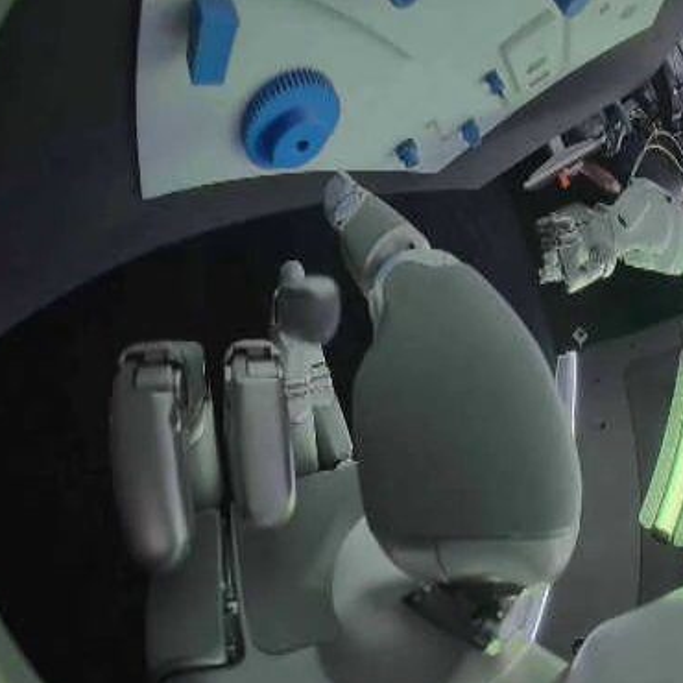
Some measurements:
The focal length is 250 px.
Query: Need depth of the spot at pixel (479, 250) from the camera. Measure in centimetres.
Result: 134.1
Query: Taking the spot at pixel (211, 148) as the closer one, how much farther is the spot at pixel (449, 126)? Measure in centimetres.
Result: 10.0
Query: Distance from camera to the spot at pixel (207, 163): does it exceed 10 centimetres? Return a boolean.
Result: True
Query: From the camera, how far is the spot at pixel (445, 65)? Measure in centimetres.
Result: 12.7
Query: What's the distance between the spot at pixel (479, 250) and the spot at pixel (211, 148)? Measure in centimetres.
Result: 157.0
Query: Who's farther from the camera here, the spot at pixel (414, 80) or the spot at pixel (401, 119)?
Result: spot at pixel (401, 119)
